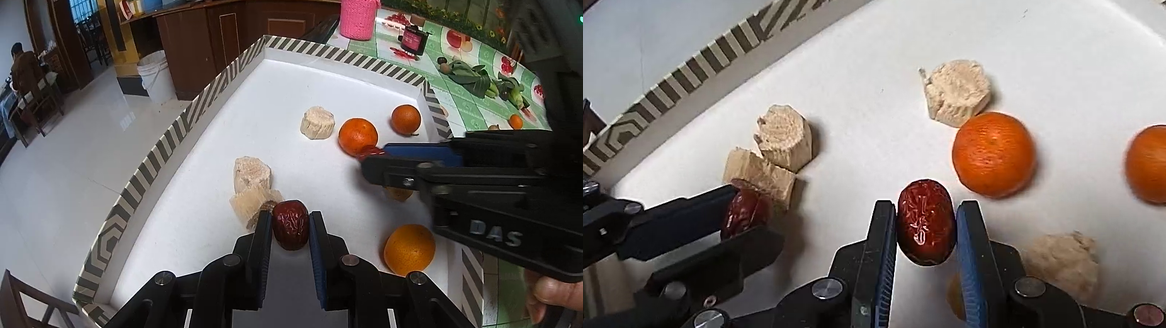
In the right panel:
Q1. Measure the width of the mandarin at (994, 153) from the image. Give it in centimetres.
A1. 3.2 centimetres.

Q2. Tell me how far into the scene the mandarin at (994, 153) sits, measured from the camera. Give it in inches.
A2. 5.4 inches.

